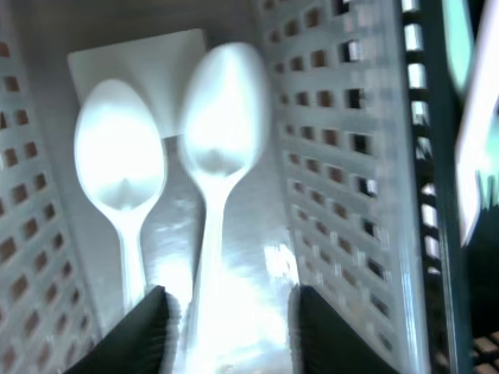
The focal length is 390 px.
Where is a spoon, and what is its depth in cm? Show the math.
Pixel: (121, 166)
Endpoints: (94, 204), (164, 180)
Size in pixels = √((164 − 94)² + (204 − 180)²) = 74 px
Physical size ≈ 3.4 cm
Distance from the camera = focal length × physical size / size in pixels = 390 × 3.4 / 74 = 17.9 cm
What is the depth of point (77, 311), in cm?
17.3
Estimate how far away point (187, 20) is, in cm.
17.0
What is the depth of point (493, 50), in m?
0.18
